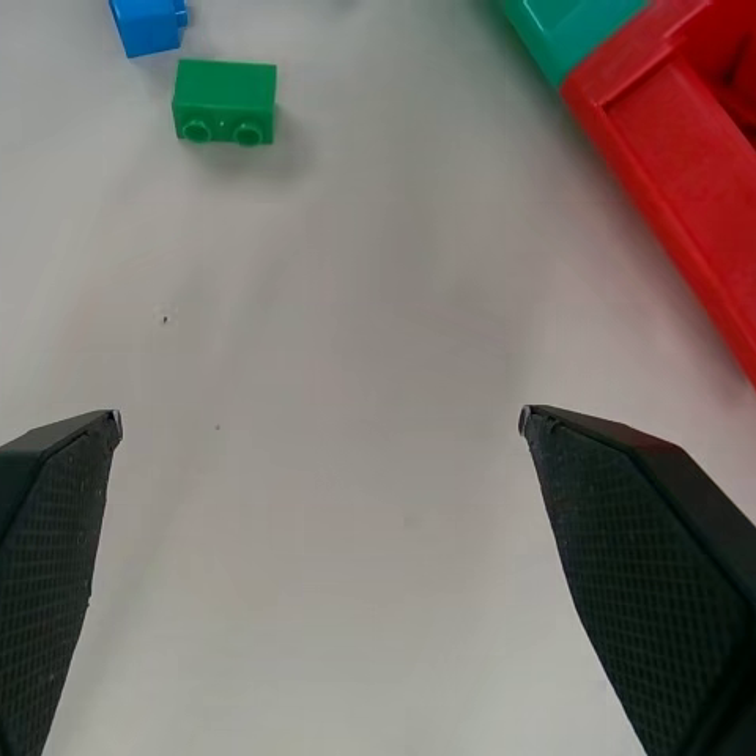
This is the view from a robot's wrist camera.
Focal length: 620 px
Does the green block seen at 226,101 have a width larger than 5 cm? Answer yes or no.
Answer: No
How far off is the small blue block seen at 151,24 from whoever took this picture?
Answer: The distance between the lens and the small blue block seen at 151,24 is 20.4 cm.
